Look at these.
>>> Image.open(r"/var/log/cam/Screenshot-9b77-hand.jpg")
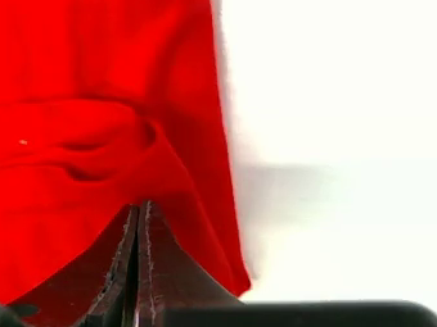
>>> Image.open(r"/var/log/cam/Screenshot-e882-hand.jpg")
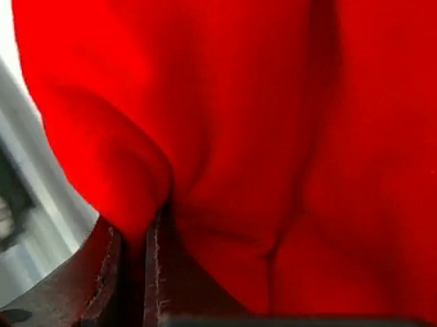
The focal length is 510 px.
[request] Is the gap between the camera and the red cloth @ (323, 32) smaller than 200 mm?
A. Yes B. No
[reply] A
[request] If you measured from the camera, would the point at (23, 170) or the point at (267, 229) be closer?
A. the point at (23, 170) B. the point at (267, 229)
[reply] B
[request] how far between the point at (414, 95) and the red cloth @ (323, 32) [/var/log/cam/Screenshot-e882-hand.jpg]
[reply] 28 mm
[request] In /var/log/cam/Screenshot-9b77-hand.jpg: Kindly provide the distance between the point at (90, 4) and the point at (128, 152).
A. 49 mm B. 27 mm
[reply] A
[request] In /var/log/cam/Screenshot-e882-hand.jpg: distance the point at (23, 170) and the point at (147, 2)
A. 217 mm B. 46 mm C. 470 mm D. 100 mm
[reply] A
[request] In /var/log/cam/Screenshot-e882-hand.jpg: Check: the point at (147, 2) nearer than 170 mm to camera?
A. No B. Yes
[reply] B
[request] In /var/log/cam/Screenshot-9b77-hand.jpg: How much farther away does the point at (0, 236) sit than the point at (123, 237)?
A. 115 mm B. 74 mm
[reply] B
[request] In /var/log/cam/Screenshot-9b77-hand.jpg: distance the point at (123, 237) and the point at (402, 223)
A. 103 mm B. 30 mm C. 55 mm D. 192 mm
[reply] A
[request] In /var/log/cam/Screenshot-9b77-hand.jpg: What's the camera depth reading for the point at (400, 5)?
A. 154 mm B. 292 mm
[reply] A
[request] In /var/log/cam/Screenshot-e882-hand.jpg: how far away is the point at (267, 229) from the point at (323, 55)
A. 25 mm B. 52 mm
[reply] B
